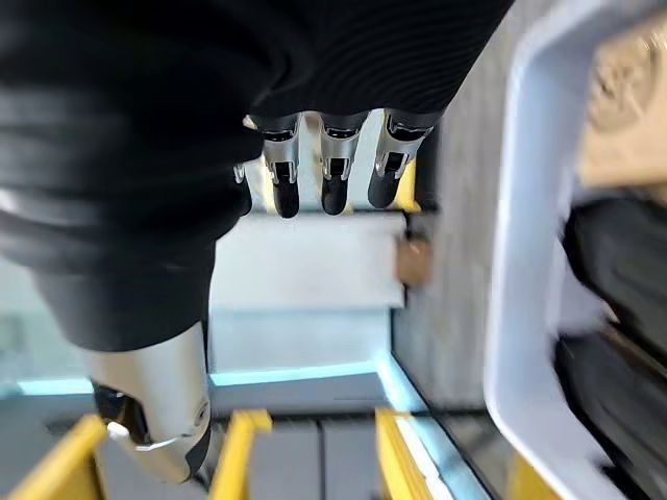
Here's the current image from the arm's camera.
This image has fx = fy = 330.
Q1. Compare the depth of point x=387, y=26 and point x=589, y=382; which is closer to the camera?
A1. Point x=387, y=26

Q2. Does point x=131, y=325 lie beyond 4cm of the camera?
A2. Yes

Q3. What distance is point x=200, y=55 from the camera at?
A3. 4.7cm

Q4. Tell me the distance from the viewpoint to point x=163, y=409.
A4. 7.1cm

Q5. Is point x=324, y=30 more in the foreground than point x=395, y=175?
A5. Yes

